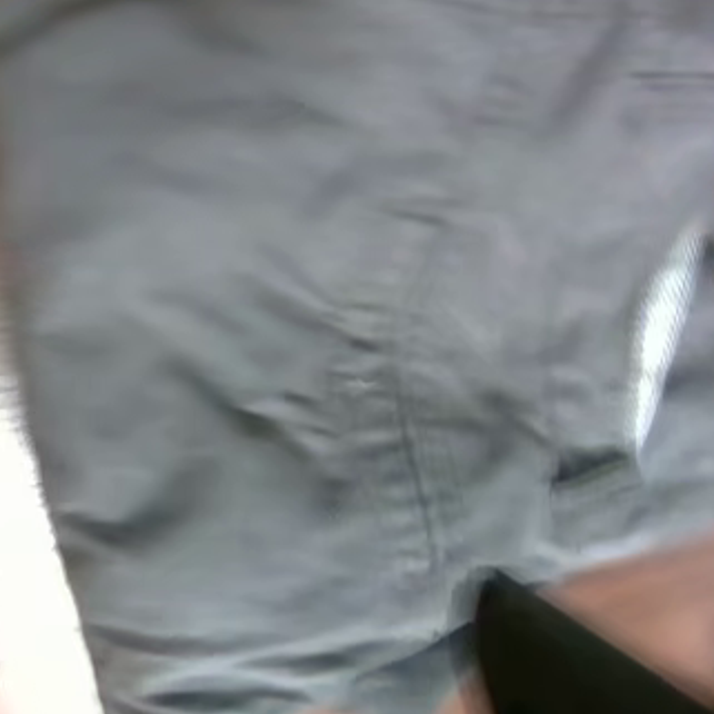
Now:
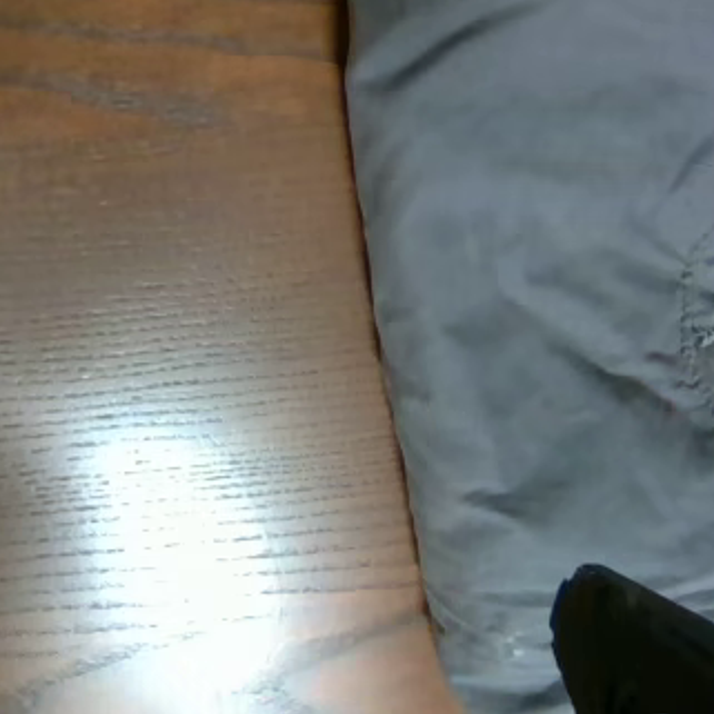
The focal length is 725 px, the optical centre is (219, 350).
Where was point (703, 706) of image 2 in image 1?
on the gripper
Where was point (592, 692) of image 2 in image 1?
on the gripper
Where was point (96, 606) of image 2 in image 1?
out of view
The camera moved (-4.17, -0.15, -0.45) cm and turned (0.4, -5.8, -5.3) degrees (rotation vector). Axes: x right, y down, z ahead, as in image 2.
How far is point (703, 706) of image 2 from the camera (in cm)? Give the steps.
Same point in image 1: it moves with the camera, so can't triangulate
Estimated depth ≈ 6.8 cm
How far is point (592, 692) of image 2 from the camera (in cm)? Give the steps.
Same point in image 1: it moves with the camera, so can't triangulate
Estimated depth ≈ 8.7 cm
